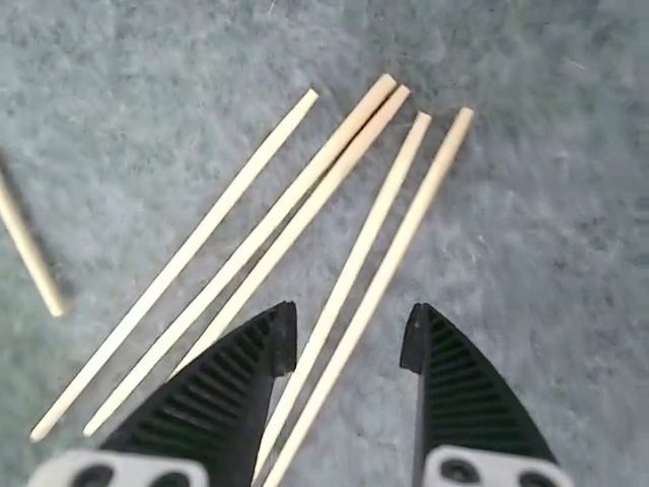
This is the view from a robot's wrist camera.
How far into the scene is the surface at 205,209, counting from the camera?
A: 0.12 m B: 0.18 m
B
How far into the scene is the surface at 417,94, counting from the camera?
A: 0.16 m B: 0.30 m
A
How far into the scene is the surface at 489,414, counting from the camera?
A: 0.34 m B: 0.17 m C: 0.68 m D: 0.09 m
D
How far into the scene is the fanned chopsticks at 366,239, counting from the camera?
A: 0.18 m B: 0.33 m
A
How far into the scene is the surface at 56,252, counting from the camera?
A: 0.20 m B: 0.42 m
A
